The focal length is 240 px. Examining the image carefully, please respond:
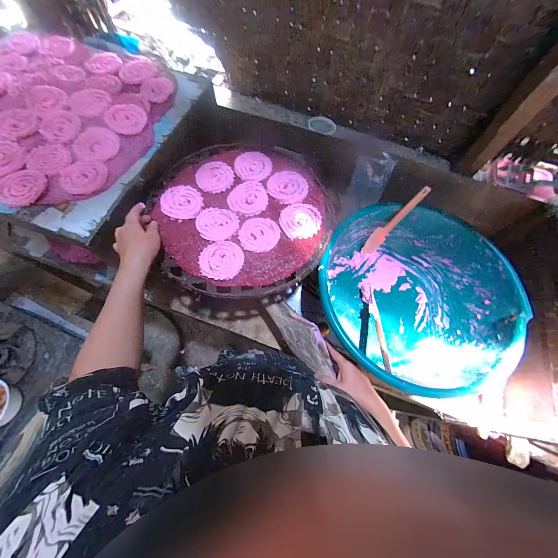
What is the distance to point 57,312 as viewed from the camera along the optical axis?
39.49 inches

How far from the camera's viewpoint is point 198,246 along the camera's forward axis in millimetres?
472

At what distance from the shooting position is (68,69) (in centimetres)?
59.2

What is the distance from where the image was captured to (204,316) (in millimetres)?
626

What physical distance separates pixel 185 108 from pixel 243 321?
0.533 meters

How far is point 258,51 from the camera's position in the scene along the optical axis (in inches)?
27.13

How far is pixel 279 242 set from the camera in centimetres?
48.4

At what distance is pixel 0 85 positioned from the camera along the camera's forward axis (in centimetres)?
54.4

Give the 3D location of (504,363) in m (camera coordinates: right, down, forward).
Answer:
(0.428, 0.160, 0.459)

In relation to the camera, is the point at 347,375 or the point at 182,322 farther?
the point at 182,322

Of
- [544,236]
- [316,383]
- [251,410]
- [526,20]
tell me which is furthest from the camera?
[544,236]

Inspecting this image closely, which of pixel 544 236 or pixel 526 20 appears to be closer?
pixel 526 20

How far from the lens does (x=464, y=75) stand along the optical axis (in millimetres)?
557

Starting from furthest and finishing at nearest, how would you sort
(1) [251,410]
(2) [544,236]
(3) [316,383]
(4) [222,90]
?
(4) [222,90] > (2) [544,236] > (3) [316,383] > (1) [251,410]

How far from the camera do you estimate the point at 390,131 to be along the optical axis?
73.2 centimetres

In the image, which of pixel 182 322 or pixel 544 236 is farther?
pixel 182 322

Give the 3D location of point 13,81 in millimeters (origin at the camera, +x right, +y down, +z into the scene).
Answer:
(-600, -447, 548)

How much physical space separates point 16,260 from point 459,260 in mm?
1451

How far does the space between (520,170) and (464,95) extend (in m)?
0.272

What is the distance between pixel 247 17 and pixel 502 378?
102.5 cm

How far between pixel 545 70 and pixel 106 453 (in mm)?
868

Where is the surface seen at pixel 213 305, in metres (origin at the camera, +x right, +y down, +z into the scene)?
(-0.173, 0.070, 0.636)

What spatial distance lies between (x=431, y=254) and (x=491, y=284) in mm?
146
